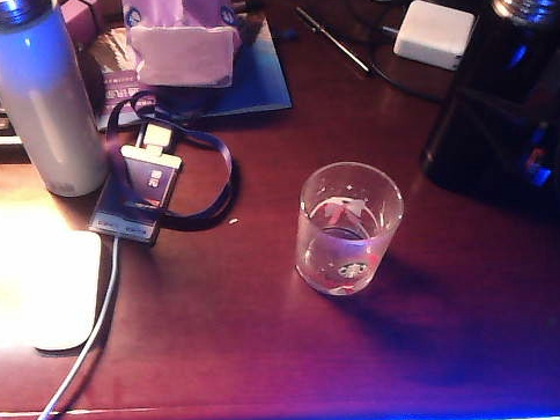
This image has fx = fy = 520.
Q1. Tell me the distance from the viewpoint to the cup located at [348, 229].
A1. 45.9 centimetres.

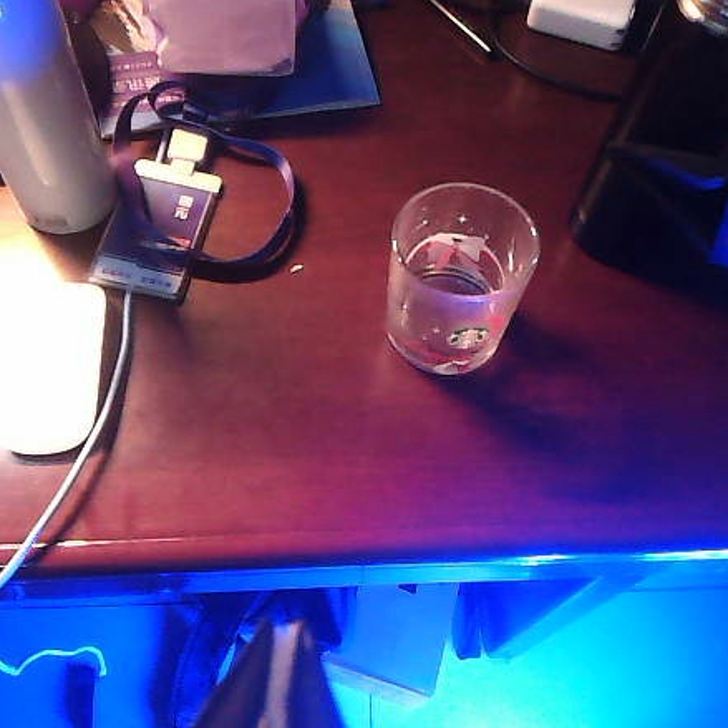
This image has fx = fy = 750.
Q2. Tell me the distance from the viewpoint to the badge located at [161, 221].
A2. 50.6 centimetres.

